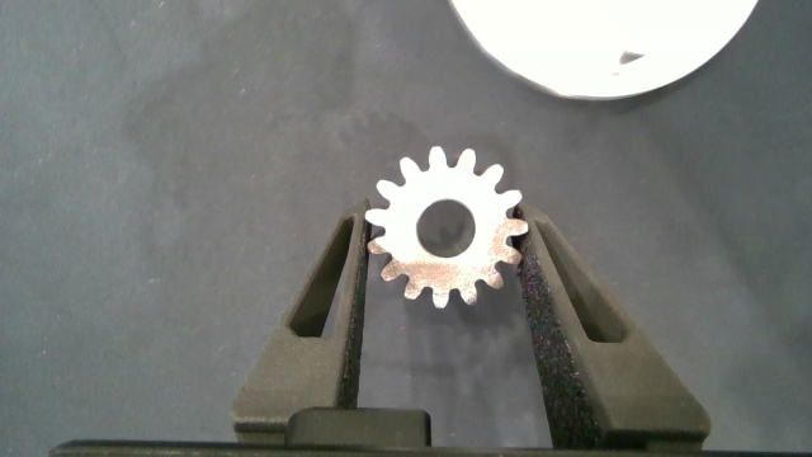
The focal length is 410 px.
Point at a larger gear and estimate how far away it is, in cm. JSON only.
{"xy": [444, 183], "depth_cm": 10.4}
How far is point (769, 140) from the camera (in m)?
0.184
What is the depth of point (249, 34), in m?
0.174
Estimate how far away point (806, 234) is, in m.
0.187
